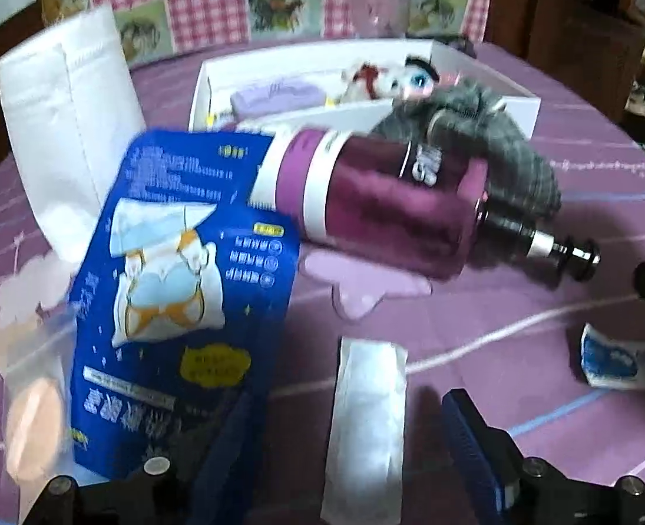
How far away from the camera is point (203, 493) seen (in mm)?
67

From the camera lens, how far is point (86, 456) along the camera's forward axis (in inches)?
4.41

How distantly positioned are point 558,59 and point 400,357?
772mm

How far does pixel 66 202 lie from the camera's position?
0.179m

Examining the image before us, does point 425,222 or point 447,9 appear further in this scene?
point 447,9

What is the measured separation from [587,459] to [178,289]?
0.183m

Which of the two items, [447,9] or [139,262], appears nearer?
[139,262]

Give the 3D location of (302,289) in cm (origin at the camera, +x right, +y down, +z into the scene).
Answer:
(-0.9, 1.2, 16.7)

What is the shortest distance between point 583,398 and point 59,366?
245 mm

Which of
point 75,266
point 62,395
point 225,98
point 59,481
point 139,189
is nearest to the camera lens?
point 59,481

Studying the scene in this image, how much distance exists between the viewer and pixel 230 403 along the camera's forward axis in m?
0.097

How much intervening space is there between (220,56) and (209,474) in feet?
1.853

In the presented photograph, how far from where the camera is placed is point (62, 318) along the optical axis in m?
0.159

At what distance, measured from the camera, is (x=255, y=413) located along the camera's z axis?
0.389 ft

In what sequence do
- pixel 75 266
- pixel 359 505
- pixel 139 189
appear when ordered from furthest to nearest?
1. pixel 75 266
2. pixel 139 189
3. pixel 359 505

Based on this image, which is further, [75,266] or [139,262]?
[75,266]

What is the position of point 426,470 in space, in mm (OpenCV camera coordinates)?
(36, 73, 109)

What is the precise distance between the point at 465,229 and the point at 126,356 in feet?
0.482

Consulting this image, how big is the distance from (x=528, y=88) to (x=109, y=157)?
0.448 m

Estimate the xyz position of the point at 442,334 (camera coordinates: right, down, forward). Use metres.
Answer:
(0.051, 0.030, 0.146)

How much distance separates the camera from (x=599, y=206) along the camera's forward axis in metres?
0.205

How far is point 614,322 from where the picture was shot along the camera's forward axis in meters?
0.141

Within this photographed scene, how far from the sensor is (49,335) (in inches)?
6.06
